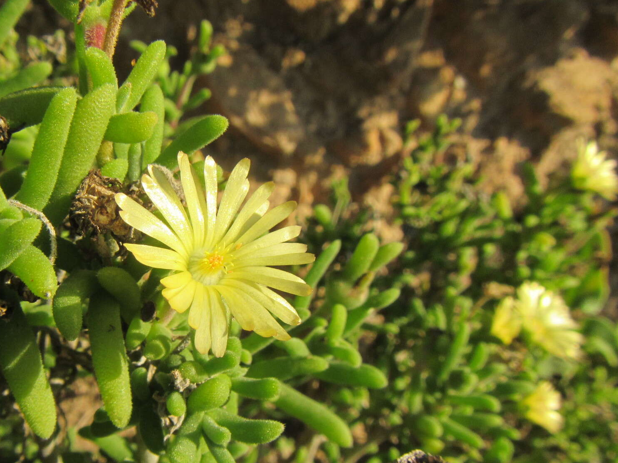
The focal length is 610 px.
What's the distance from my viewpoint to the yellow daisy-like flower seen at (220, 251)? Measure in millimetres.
100

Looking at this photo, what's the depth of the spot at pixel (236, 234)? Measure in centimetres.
10.0

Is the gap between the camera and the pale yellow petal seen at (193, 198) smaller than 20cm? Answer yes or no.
yes

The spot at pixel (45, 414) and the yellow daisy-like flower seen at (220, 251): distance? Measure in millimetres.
37

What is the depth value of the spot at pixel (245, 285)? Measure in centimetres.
9.3

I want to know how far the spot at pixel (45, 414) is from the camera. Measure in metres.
0.089

